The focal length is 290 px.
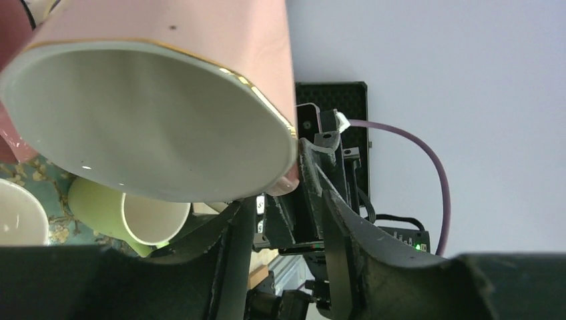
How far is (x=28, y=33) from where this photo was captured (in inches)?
6.73

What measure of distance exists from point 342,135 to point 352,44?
0.246 metres

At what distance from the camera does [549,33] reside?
1.976 feet

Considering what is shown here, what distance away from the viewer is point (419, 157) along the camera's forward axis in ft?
2.419

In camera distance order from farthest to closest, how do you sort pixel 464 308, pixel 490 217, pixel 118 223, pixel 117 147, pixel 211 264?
pixel 490 217 → pixel 118 223 → pixel 117 147 → pixel 211 264 → pixel 464 308

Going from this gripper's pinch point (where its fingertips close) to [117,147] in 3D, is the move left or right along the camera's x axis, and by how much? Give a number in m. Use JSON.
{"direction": "left", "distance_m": 0.060}

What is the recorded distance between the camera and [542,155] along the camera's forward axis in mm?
635

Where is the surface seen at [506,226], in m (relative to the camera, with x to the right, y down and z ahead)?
(0.524, 0.158, 0.681)

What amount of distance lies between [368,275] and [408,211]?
0.773 metres

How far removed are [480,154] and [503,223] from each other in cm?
17.4

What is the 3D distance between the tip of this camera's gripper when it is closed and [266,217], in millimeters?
36

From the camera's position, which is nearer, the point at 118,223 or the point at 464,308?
the point at 464,308

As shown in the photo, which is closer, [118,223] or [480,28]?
[118,223]

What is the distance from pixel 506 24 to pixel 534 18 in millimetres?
48

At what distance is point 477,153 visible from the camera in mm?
684

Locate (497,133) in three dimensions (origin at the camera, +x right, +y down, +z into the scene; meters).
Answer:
(0.487, -0.063, 0.662)

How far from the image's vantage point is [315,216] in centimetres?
17.5

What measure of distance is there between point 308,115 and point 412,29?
1.878ft

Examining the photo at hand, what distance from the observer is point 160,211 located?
308mm

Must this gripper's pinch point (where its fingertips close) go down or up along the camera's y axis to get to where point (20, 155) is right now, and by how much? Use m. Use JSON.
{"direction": "up", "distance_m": 0.022}

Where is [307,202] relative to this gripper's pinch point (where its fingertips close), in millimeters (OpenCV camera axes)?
(11, 5, 20)

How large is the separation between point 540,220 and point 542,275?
83.8 cm

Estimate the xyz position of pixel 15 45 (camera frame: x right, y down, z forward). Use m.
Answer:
(-0.164, -0.069, 0.172)

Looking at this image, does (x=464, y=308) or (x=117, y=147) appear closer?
(x=464, y=308)

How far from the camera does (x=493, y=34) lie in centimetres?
63.9

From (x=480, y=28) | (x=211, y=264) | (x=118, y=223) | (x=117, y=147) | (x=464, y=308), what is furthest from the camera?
(x=480, y=28)

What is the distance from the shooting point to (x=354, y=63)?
2.523ft
